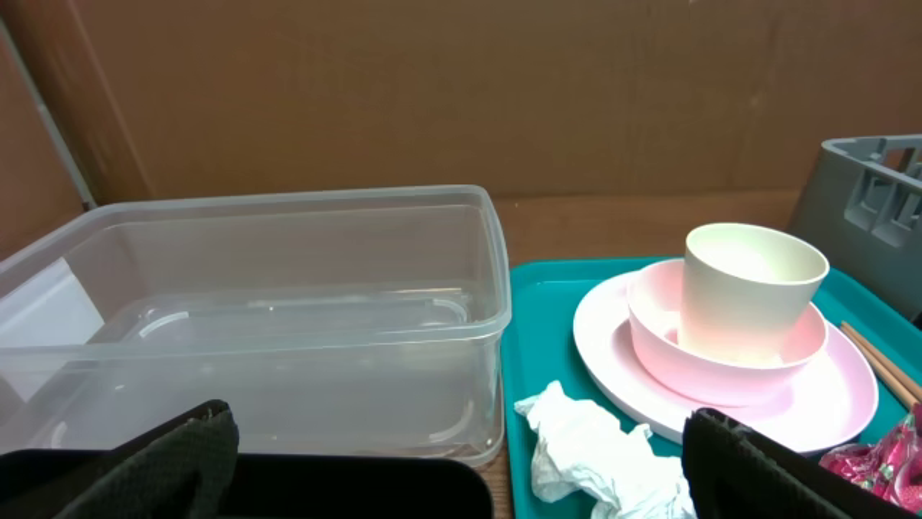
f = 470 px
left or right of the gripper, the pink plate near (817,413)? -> Pretty sure it's right.
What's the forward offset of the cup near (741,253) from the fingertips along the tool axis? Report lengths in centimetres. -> 20.0 centimetres or so.
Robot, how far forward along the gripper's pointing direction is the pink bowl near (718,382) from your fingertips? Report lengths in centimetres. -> Something like 14.8 centimetres.
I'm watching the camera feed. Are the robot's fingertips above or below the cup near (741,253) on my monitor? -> In the picture, the robot's fingertips are below the cup near (741,253).
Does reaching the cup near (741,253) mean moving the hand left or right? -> I'm going with right.
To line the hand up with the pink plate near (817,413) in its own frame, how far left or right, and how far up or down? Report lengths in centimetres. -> Move the gripper 21.3 centimetres right and 13.1 centimetres down.
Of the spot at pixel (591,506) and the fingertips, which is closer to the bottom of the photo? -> The spot at pixel (591,506) is nearer the bottom of the photo than the fingertips.
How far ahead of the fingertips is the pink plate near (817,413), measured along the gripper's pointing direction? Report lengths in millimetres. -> About 139 millimetres, forward only.
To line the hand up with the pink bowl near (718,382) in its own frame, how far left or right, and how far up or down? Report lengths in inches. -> The in-plane displacement from the gripper axis to the pink bowl near (718,382) amounts to 6.1 inches right and 4.6 inches down.
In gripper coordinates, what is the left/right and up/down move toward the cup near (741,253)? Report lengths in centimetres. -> Aligning the claw with the cup near (741,253) in the end effector's frame takes 17.9 centimetres right and 5.4 centimetres down.
